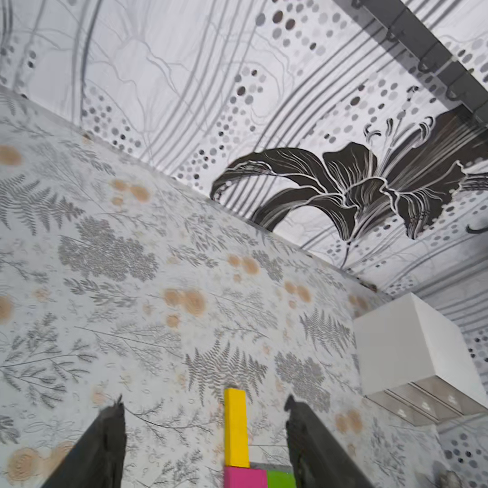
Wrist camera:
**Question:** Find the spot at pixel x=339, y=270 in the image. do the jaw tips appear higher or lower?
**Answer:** In the image, the jaw tips appear lower than the spot at pixel x=339, y=270.

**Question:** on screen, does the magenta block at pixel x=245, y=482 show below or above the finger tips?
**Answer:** The magenta block at pixel x=245, y=482 appears below the finger tips in the picture.

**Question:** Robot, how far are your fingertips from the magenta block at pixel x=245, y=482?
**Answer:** Roughly 38.8 cm.

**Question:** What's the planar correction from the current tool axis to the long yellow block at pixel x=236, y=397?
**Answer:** Move 5.4 cm right and 30.3 cm down.

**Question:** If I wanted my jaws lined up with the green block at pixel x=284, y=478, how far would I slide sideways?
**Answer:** From here, 2.0 cm right.

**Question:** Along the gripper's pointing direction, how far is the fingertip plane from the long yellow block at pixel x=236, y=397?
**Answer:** Roughly 24.3 cm.

